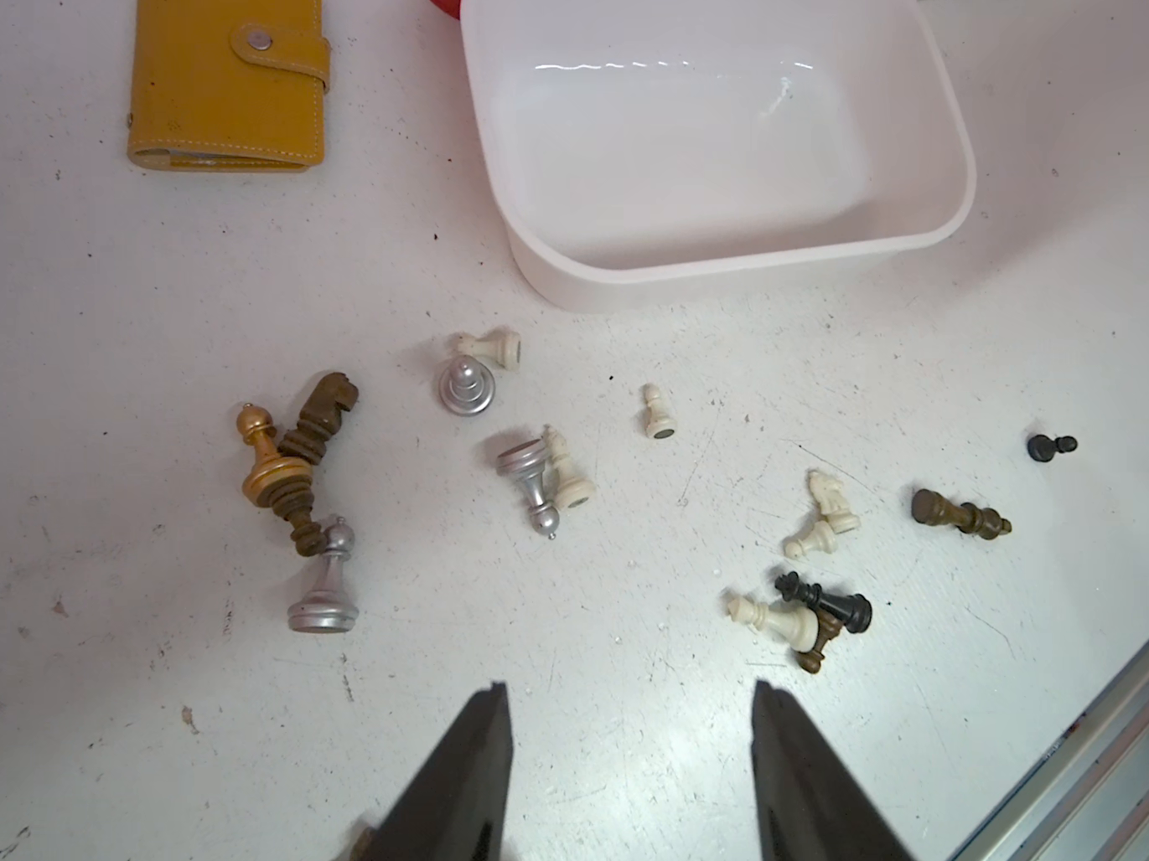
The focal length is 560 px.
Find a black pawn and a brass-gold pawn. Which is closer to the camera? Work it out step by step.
Black pawn: at (850, 605), depth ≈ 27.2 cm
Brass-gold pawn: at (280, 476), depth ≈ 22.3 cm
Depths: 22.3 < 27.2
Answer: brass-gold pawn
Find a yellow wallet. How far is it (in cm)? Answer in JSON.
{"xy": [229, 58], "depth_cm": 26.0}
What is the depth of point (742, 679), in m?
0.266
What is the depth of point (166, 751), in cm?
21.1
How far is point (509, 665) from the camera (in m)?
0.245
